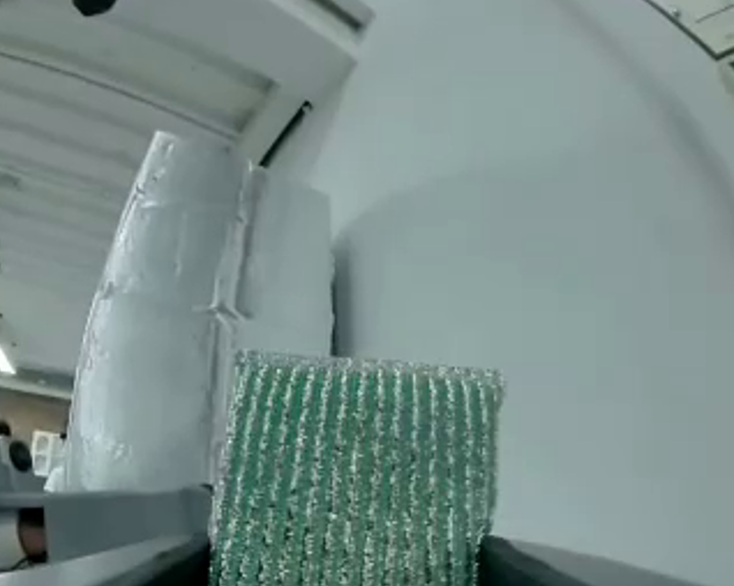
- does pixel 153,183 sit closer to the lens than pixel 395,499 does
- nope
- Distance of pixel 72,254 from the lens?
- approximately 79.5 inches
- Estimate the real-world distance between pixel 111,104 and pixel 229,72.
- approximately 22.0 inches
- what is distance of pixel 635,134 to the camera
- approximately 14.9 inches
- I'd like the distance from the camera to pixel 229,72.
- approximately 50.0 inches
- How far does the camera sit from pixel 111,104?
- approximately 49.9 inches
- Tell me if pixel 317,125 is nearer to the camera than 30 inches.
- nope
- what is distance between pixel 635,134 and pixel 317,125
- approximately 39.1 inches
